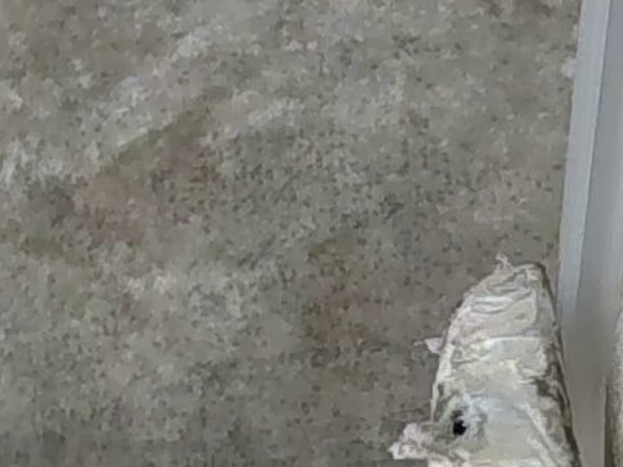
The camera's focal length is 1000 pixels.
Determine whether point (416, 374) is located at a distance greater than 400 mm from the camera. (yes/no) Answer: yes
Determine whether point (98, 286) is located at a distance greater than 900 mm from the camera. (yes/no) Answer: no
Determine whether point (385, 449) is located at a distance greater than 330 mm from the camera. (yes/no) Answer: yes
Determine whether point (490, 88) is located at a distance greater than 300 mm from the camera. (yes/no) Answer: yes
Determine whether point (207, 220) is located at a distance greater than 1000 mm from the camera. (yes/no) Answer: no
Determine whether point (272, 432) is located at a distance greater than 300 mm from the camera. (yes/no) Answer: yes
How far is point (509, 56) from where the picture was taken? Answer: 628 mm
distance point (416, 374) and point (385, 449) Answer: 49 mm
